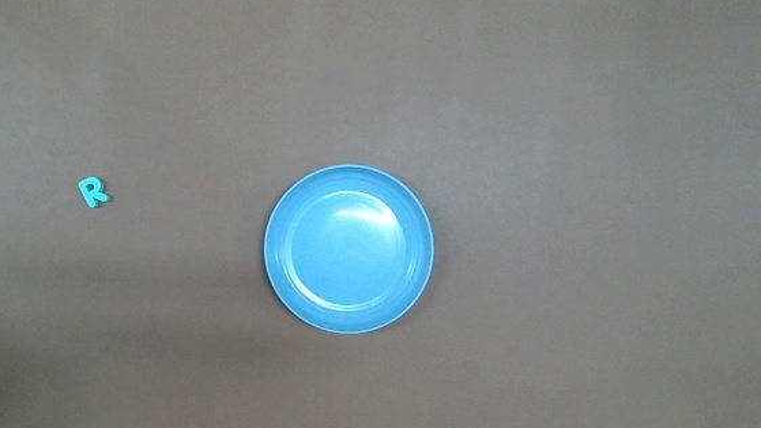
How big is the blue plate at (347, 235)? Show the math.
Physical size: about 19.6 cm
Edges: (264, 249), (433, 249)
Apparent size = 433 - 264 = 169 px
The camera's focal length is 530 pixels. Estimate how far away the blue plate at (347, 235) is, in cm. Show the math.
Depth = focal length * physical size / apparent size = 530 * 19.6 / 169 = 61.5 cm
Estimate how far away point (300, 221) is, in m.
0.625
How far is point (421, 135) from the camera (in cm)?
62.4
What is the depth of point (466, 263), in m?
0.635
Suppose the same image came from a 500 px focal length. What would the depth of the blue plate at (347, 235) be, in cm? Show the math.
Depth = focal length * physical size / apparent size = 500 * 19.6 / 169 = 58.0 cm
